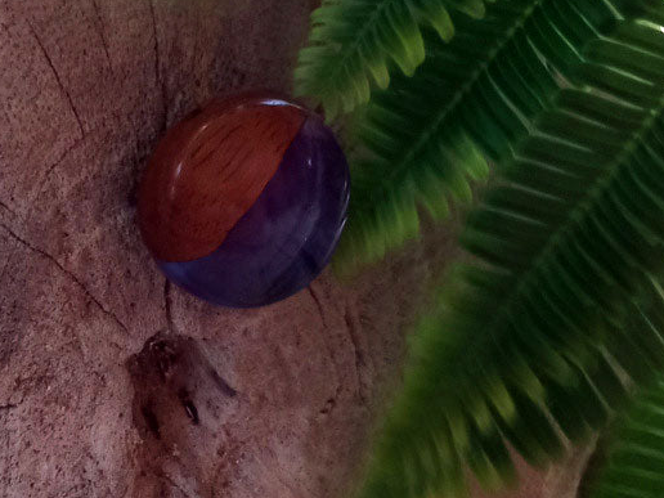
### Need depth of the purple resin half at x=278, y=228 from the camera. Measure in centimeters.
Estimated at 18.7 centimeters.

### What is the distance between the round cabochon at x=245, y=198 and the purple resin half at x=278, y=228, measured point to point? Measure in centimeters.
0.5 centimeters

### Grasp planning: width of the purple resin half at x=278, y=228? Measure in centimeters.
Just about 1.1 centimeters.

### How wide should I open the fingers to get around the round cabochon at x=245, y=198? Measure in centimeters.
Probably around 2.5 centimeters.

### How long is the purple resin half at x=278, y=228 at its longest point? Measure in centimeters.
around 2.3 centimeters

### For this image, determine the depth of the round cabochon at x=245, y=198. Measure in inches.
7.3 inches from the camera.

